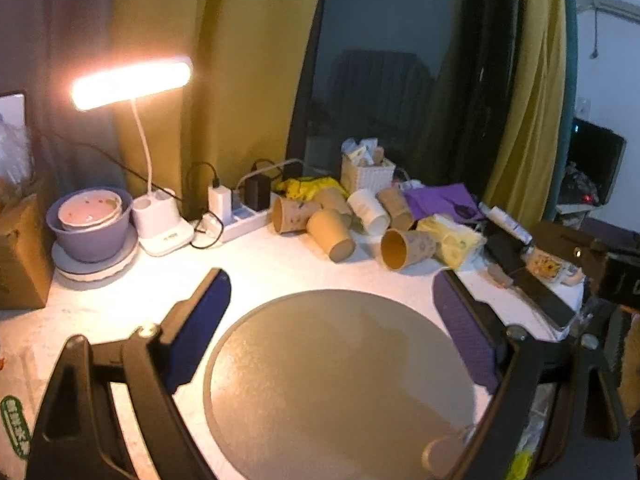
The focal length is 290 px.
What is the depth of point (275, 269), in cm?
45.0
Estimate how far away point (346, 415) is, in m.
0.231
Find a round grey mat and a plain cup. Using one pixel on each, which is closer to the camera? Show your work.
Round grey mat: at (341, 390), depth ≈ 26.1 cm
Plain cup: at (332, 240), depth ≈ 47.2 cm
Compare the depths: 26.1 < 47.2
Closer: round grey mat
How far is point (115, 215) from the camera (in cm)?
34.8
